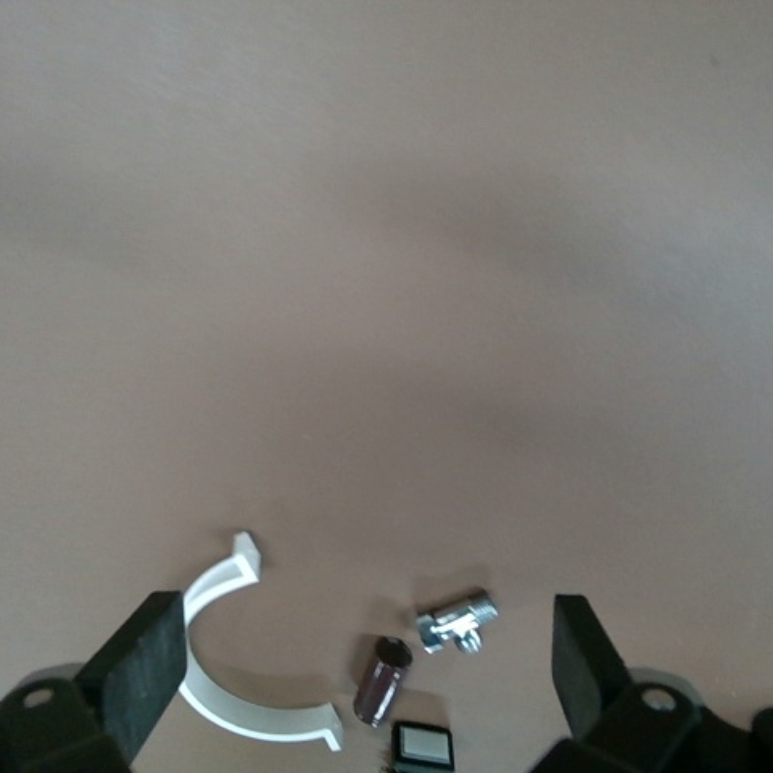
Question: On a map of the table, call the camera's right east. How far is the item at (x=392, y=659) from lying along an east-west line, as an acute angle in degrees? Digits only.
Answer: 68

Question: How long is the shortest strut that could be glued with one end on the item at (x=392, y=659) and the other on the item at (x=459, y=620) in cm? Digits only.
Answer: 1.4

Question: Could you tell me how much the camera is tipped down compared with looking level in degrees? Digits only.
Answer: 68

